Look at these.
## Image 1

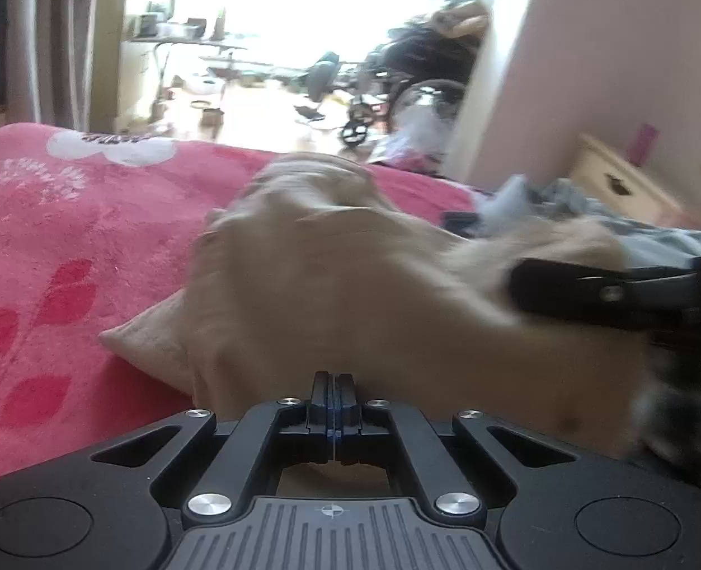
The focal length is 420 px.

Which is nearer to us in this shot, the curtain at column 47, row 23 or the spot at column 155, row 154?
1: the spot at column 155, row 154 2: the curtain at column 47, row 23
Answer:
1
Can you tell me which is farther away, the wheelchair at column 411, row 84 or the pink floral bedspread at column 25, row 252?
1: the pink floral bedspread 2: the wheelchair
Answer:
2
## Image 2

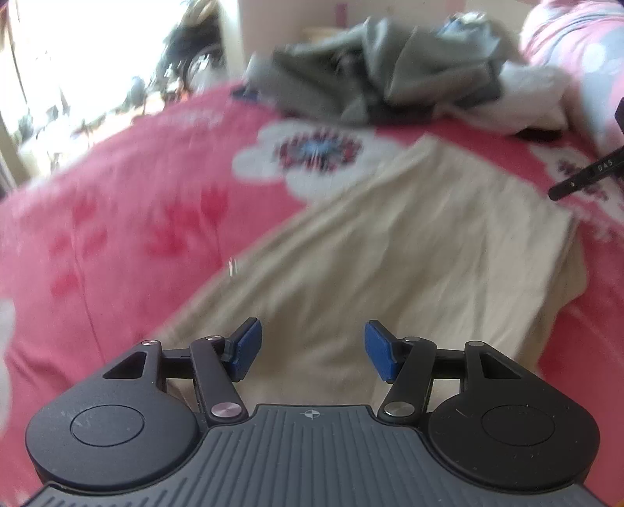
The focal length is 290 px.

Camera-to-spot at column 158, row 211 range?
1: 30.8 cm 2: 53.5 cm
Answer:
1
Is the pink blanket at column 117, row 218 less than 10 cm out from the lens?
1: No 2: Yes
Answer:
1
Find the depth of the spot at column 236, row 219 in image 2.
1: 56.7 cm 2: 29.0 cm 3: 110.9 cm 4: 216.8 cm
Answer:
2
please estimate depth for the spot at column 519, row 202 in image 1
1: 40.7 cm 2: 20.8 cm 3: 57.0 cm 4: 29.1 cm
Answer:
1
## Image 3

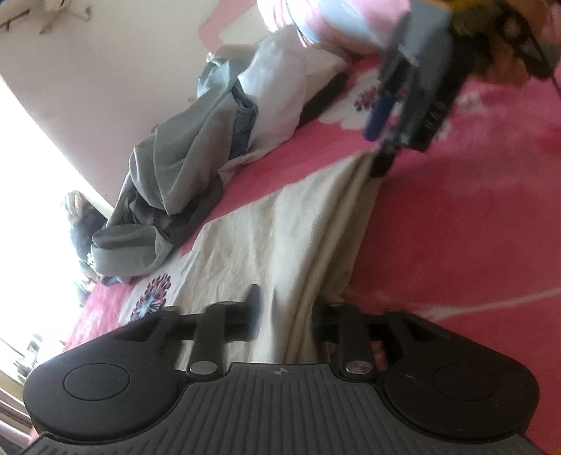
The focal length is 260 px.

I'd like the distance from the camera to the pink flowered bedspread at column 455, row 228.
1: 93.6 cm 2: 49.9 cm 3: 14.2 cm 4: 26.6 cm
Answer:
3
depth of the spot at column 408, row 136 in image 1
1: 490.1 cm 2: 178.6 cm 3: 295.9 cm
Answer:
2
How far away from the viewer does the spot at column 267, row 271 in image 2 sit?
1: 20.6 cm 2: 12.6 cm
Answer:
1
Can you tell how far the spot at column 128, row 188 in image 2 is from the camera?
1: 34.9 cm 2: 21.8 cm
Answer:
1
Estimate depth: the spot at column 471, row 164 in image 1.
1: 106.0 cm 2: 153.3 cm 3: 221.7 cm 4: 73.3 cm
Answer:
2
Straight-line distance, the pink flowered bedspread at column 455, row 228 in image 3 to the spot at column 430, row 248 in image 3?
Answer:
2.3 cm.
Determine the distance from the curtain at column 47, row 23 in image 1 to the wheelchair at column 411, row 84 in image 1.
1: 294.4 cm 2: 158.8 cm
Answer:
2
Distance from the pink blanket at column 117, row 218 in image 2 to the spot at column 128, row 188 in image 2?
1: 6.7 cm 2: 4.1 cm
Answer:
1
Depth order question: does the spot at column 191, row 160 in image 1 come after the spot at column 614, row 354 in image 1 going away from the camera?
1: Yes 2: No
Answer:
1
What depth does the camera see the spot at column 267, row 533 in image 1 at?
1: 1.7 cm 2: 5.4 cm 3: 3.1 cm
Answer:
2
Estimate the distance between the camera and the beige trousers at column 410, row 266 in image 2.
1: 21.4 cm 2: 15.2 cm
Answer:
1
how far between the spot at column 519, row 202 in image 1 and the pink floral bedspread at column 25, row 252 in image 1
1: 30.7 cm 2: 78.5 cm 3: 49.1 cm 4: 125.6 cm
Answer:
3
